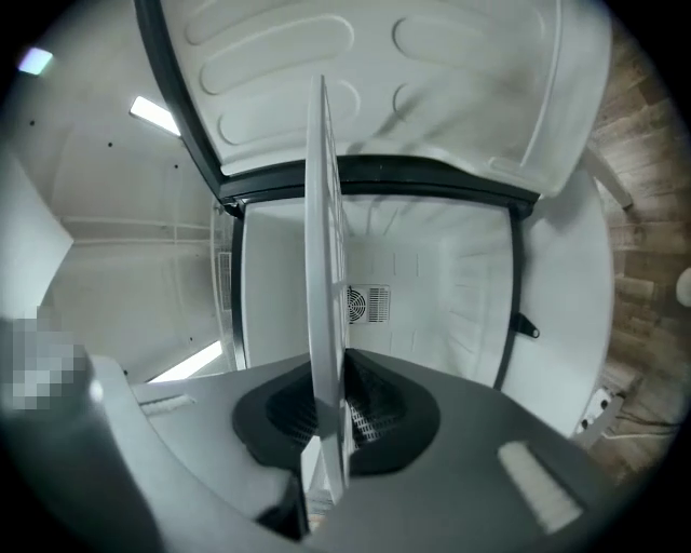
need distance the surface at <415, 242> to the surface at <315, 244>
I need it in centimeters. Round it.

Close to 37 cm.

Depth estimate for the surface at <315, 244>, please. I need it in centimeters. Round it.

Depth: 7 cm.

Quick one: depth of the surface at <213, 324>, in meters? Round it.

I'd say 2.19 m.

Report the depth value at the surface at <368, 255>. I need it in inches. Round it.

About 16 in from the camera.

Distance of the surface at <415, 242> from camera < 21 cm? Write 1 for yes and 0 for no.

0

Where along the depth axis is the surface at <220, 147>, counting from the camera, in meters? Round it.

0.13 m or so.

